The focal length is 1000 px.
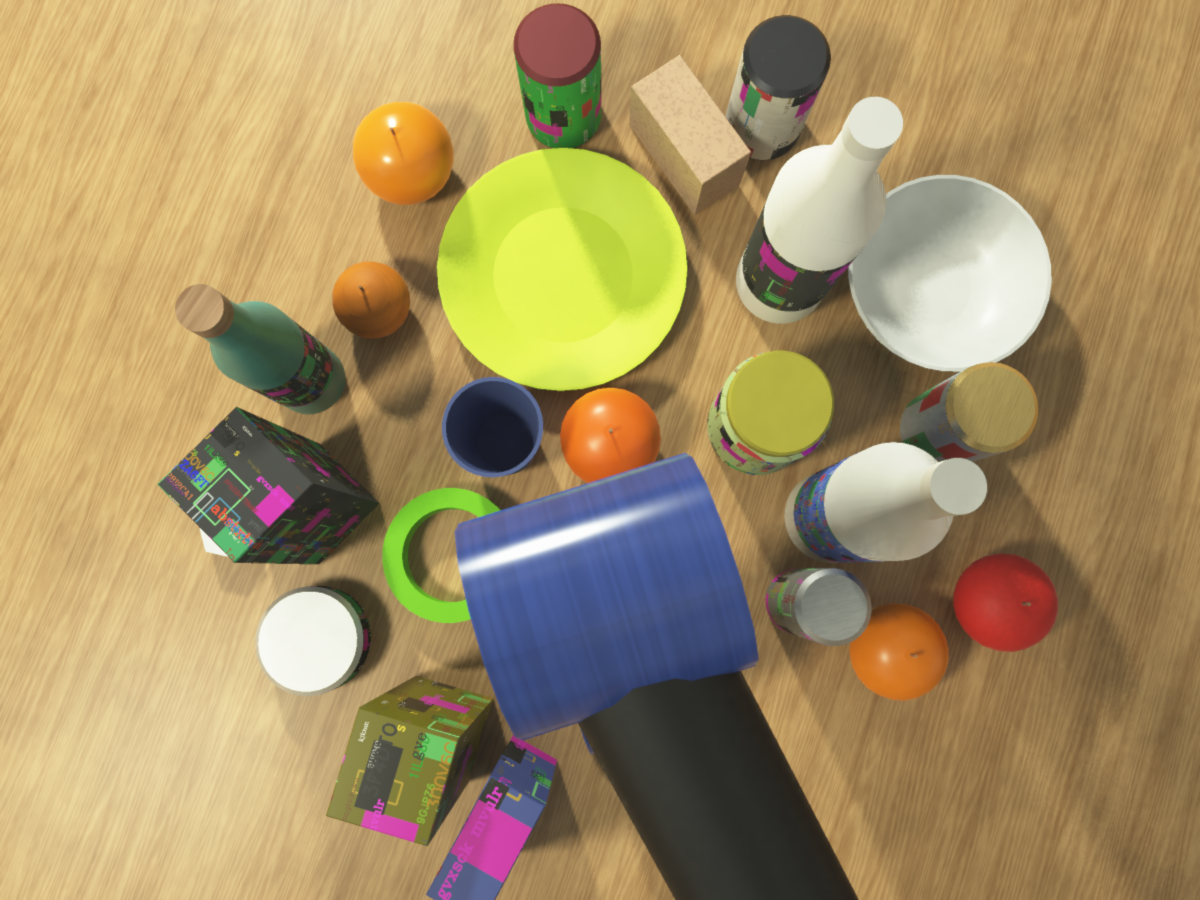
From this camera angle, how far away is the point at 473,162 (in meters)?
0.863

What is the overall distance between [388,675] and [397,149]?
42.1 centimetres

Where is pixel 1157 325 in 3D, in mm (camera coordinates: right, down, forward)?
(471, -105, 843)

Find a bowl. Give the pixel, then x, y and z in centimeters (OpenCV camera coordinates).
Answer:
(952, 274), at (29.9, -14.9, 84.5)

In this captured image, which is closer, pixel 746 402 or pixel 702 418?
pixel 746 402

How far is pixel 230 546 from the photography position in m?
0.634

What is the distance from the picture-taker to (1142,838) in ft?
2.602

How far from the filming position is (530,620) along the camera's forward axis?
12.90 inches

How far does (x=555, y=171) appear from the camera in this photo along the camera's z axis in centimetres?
84.5

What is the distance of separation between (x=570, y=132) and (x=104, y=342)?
43.2cm

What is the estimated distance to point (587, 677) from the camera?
1.090ft

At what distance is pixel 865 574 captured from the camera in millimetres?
819

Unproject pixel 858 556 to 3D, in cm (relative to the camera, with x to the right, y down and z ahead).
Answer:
(17.5, 7.2, 67.4)

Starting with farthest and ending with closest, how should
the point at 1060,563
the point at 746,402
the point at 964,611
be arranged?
the point at 1060,563 > the point at 964,611 > the point at 746,402

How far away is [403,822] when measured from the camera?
24.15 inches

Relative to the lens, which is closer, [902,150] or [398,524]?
[398,524]

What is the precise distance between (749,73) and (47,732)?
0.759 metres

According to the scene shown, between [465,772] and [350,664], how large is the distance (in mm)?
125
